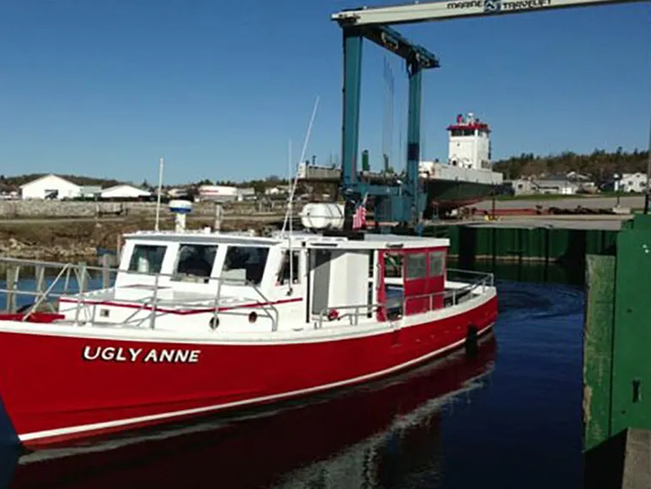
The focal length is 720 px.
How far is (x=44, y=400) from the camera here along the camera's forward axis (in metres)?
9.25

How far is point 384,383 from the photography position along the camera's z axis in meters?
13.7

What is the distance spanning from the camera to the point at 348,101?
95.4 ft

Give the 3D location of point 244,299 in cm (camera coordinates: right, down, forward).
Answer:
(-132, 88, 1157)

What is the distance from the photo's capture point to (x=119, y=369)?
9.53 meters

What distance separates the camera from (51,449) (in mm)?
9496

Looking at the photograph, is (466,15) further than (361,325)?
Yes

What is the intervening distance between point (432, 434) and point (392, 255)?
505 centimetres

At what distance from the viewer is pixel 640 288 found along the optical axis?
598 cm

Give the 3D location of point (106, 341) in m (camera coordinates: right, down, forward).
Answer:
(-2.88, 1.27, 9.31)

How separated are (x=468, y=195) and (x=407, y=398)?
144 feet

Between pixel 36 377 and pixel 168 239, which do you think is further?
pixel 168 239

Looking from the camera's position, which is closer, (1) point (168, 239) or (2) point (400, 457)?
(2) point (400, 457)

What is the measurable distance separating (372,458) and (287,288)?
323 cm

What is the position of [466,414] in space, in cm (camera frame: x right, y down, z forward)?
(241, 290, 1238)

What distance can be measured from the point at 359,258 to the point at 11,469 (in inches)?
271

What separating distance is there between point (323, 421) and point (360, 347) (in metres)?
1.89

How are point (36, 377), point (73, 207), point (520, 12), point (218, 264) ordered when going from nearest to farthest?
point (36, 377) < point (218, 264) < point (520, 12) < point (73, 207)

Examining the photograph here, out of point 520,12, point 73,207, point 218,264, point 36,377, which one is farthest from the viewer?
point 73,207

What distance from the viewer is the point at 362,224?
53.7 feet

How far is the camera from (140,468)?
9.21 metres

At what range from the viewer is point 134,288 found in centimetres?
1181

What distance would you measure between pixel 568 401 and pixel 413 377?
2.97m
